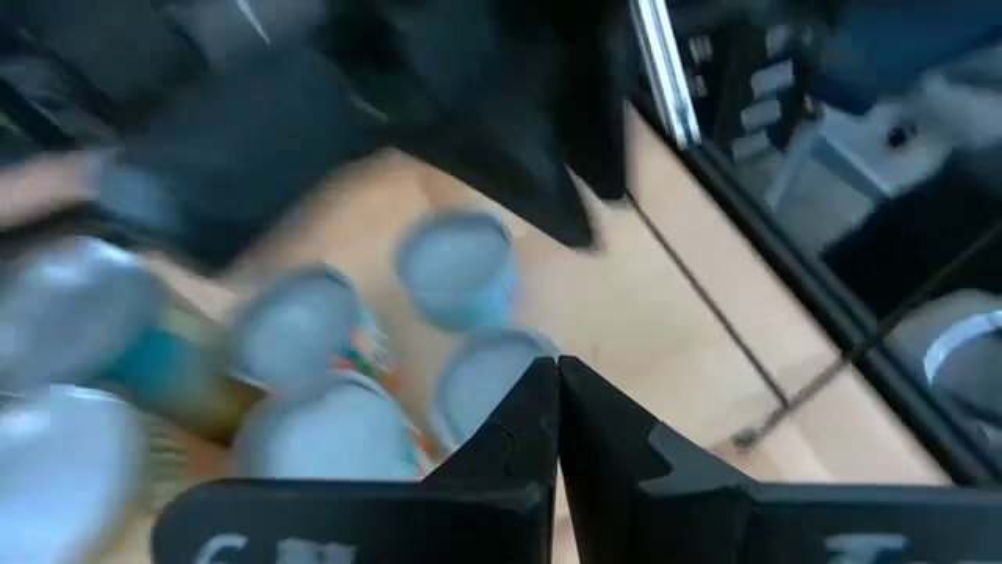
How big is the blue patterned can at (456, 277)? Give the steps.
Physical size: about 6.3 cm
Endpoints: (449, 212), (463, 329)
Size in the image = sqrt((463 - 449)^2 + (329 - 212)^2) = 118 px
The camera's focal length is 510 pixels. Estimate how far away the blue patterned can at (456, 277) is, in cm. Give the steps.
Distance = focal length * physical size / size in the image = 510 * 6.3 / 118 = 27.2 cm
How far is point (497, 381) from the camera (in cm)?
22.4
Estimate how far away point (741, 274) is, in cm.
32.7
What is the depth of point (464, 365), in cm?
23.1
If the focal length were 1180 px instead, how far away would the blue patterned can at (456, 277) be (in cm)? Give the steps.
Distance = focal length * physical size / size in the image = 1180 * 6.3 / 118 = 63.0 cm
